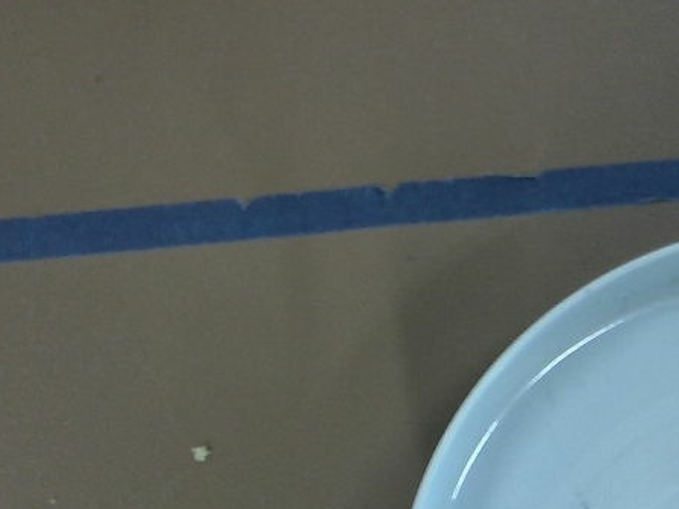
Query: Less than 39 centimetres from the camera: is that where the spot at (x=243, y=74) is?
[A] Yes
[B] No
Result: A
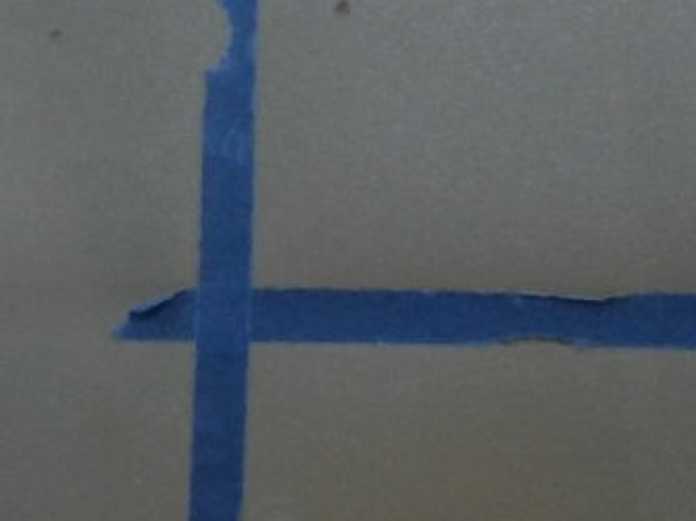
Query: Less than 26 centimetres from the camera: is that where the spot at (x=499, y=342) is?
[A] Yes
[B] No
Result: A
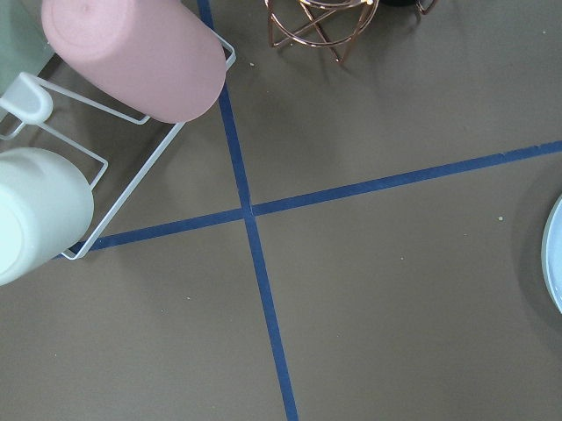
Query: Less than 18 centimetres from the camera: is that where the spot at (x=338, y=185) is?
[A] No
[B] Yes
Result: A
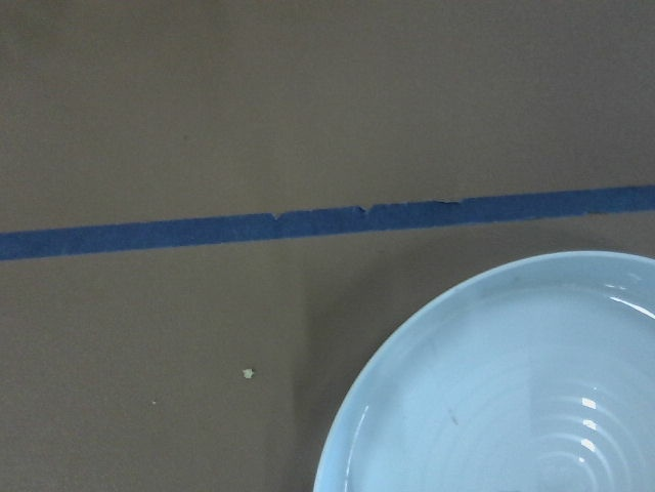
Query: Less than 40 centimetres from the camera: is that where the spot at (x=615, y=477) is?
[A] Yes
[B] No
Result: A
